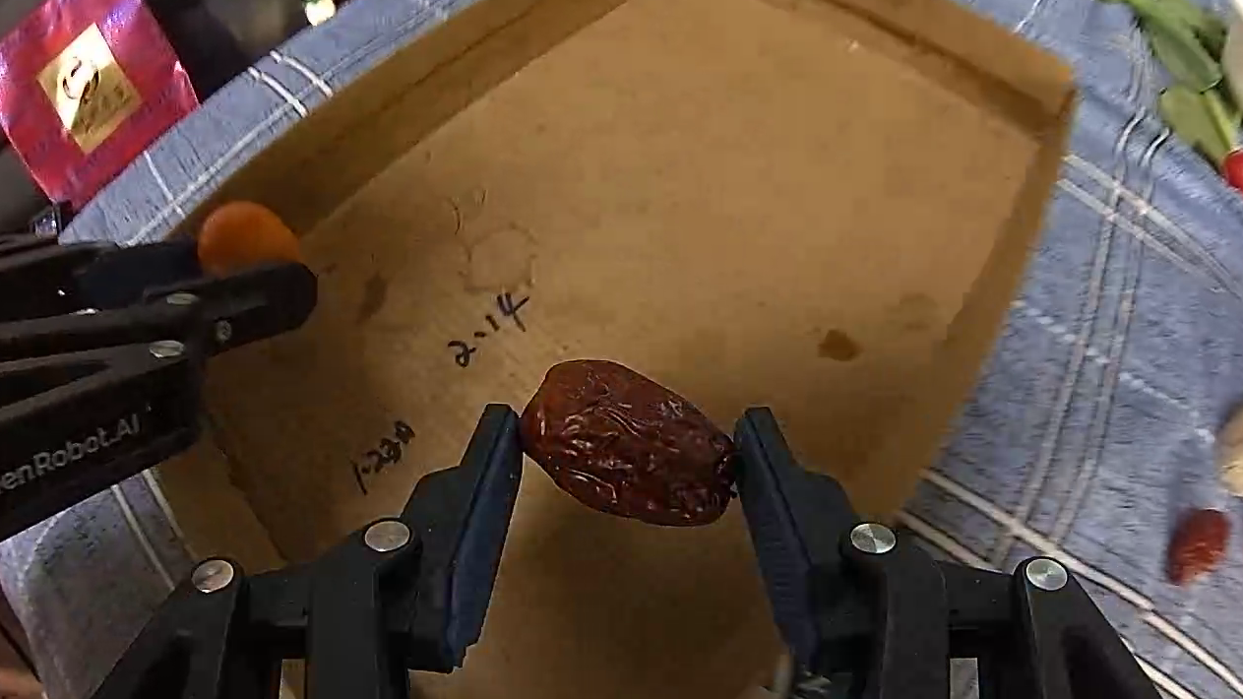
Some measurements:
Query: The wrinkled red date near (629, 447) stays where it is. Does the orange near (240, 234) need to move up or down in the image to get there?
Result: Down.
Query: Which horizontal direction in the frame leads the orange near (240, 234) to the wrinkled red date?
Result: Right.
Query: Quick check: is the wrinkled red date too wide for fingers that open to 10 mm? (yes/no)
Result: Yes.
